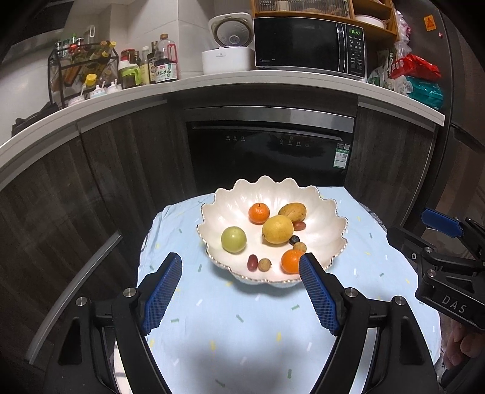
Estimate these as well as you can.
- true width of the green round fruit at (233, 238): 5 centimetres
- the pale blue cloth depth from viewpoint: 22 centimetres
